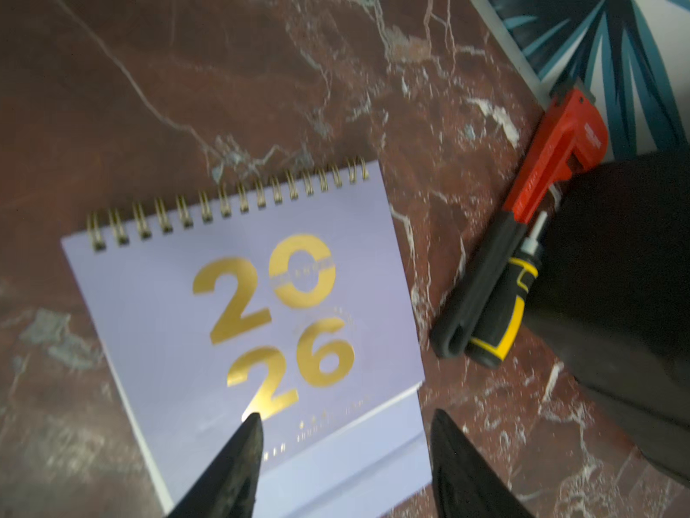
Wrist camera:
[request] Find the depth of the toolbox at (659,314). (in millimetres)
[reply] Approx. 147 mm.
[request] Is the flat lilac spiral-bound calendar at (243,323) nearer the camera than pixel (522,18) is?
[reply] Yep.
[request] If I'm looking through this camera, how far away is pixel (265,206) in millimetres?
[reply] Approx. 145 mm.
